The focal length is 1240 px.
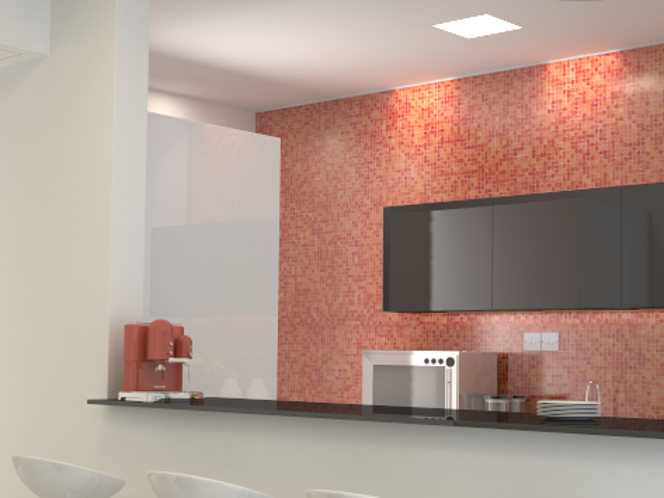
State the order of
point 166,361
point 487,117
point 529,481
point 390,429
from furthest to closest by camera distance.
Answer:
point 487,117, point 166,361, point 390,429, point 529,481

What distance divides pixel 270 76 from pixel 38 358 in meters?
3.08

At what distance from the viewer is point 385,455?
423 centimetres

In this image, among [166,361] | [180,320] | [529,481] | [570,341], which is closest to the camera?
[529,481]

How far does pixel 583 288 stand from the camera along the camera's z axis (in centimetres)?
690

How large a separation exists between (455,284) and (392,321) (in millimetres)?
846

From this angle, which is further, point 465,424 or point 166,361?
point 166,361

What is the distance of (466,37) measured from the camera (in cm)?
701

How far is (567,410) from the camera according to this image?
4.14 meters

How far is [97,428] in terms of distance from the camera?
5230 mm

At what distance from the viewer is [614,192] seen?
6.82m

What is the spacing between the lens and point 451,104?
7998 mm

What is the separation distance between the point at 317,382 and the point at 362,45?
2501mm

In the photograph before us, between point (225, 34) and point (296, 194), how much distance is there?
2.05 m

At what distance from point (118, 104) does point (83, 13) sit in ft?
1.62

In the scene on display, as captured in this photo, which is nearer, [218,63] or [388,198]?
[218,63]

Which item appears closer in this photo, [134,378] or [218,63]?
[134,378]

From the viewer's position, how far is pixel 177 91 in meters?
8.47

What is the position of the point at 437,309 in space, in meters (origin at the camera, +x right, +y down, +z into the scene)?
(0.63, 0.36, 7.52)

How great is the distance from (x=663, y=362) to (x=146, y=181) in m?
3.11

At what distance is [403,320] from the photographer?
811 centimetres

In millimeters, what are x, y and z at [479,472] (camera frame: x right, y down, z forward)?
(469, 713, 3988)

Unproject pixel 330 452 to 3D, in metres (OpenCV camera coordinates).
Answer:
(-0.01, 0.72, 4.39)
